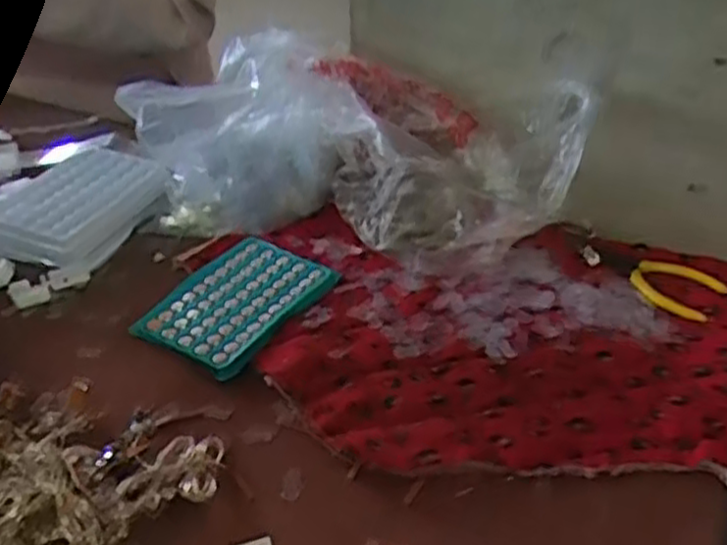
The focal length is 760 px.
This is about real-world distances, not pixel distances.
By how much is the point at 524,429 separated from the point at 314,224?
25.5 centimetres

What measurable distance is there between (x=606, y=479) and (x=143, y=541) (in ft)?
0.842

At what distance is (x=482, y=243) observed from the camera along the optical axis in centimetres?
58.2

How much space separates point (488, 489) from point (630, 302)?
0.203m

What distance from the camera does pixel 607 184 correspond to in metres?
0.643

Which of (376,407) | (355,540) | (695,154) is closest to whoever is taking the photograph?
(355,540)

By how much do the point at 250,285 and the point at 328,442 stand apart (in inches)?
6.25

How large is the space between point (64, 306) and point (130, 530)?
0.731 ft

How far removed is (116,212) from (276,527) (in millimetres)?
315

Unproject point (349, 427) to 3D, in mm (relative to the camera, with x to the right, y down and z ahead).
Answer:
(-8, 92, 452)

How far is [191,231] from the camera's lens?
635mm

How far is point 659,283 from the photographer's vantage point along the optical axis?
1.881 feet

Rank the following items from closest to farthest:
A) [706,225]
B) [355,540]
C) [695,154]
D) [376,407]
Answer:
[355,540] → [376,407] → [695,154] → [706,225]

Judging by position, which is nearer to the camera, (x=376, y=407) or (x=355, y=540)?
(x=355, y=540)

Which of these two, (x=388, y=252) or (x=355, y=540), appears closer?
(x=355, y=540)

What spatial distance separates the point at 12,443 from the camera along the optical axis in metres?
0.405

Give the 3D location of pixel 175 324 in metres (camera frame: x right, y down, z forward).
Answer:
(-0.133, 0.037, 0.538)

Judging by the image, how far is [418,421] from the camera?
0.459 m

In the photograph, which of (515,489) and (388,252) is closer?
(515,489)

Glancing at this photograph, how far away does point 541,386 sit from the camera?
19.35 inches

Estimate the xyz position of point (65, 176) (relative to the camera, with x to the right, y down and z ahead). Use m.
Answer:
(-0.248, -0.079, 0.635)

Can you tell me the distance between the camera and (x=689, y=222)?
62.4cm

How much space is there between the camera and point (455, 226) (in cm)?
57.5
